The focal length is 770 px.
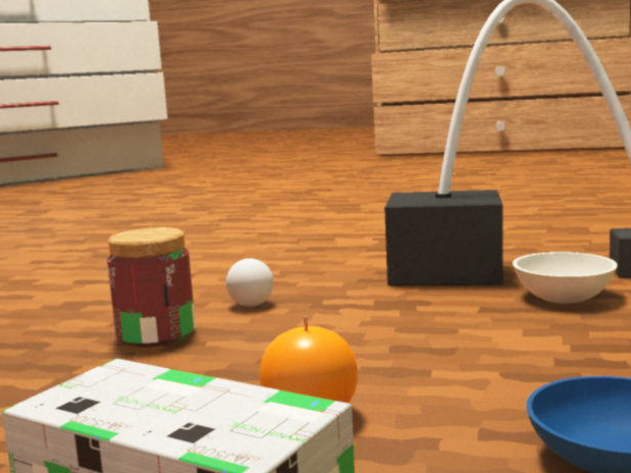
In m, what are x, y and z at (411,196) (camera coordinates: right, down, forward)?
(0.112, -0.047, 0.900)

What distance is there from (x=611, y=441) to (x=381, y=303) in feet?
1.152

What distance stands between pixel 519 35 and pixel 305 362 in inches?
74.25

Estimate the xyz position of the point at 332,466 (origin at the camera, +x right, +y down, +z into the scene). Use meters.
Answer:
(0.009, 0.118, 0.396)

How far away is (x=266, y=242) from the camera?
113.5cm

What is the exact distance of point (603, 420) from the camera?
1.621 ft

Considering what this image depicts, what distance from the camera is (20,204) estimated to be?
5.467 ft

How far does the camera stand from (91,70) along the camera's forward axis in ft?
6.587

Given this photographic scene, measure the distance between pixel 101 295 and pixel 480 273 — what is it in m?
0.434

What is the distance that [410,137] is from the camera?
7.076 ft

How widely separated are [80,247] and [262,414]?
0.845 meters

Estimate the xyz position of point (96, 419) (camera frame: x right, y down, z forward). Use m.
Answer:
(-0.116, 0.097, 0.408)

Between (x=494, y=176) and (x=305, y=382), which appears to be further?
(x=494, y=176)

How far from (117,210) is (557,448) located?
1.208 meters

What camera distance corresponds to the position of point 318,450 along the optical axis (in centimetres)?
38.2

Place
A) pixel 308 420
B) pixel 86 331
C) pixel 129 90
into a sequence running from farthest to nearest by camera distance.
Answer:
pixel 129 90 > pixel 86 331 > pixel 308 420

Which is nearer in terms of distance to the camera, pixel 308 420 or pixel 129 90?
pixel 308 420

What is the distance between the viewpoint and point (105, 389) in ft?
1.467

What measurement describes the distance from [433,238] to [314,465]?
49.4cm

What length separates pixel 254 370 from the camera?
63.5 cm

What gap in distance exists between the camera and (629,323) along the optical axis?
695 mm

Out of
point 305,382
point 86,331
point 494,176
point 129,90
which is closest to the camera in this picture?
point 305,382
